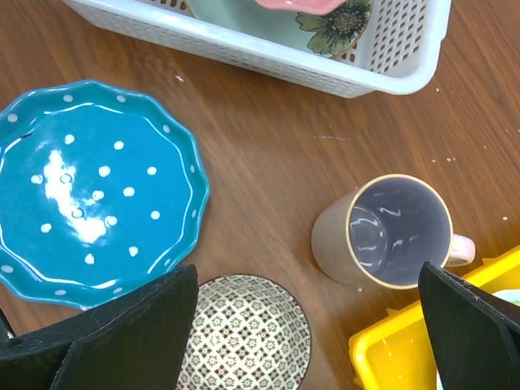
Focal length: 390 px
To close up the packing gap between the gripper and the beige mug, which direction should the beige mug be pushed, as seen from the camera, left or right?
left
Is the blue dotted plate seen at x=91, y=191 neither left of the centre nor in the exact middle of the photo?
no
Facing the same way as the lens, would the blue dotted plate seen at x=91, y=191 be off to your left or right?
left
